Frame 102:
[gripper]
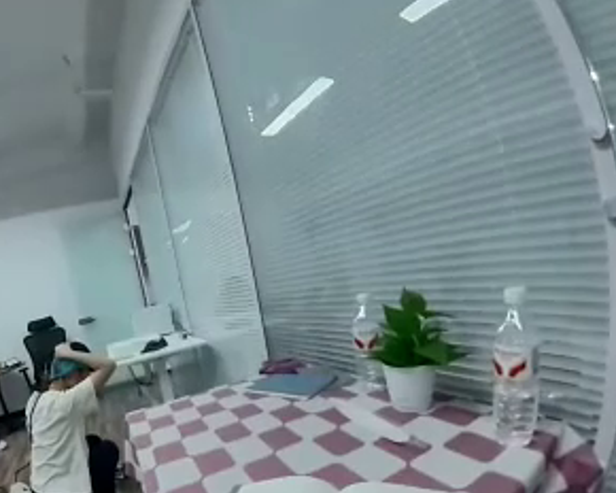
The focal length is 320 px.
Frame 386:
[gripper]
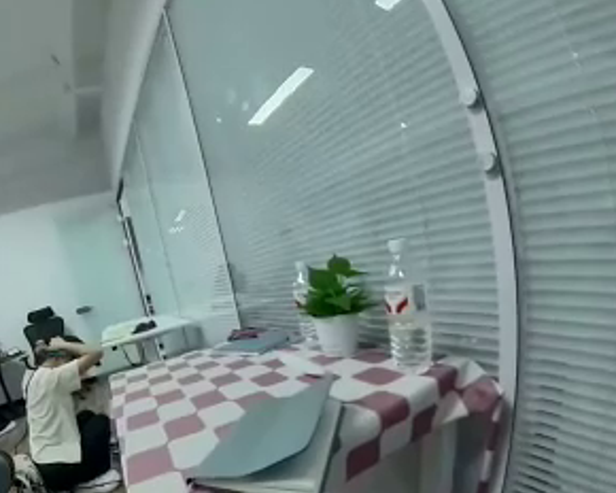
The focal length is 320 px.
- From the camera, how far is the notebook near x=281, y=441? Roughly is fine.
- about 312 mm
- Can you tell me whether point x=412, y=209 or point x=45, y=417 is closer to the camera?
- point x=412, y=209
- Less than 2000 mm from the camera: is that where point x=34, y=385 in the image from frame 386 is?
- yes
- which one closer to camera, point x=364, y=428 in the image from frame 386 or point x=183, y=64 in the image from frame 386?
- point x=364, y=428 in the image from frame 386
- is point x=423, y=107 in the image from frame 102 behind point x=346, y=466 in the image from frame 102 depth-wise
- yes
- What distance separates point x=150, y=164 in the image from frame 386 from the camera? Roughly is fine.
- about 2205 mm
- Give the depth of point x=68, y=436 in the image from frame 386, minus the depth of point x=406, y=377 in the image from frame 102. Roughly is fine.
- 493 mm
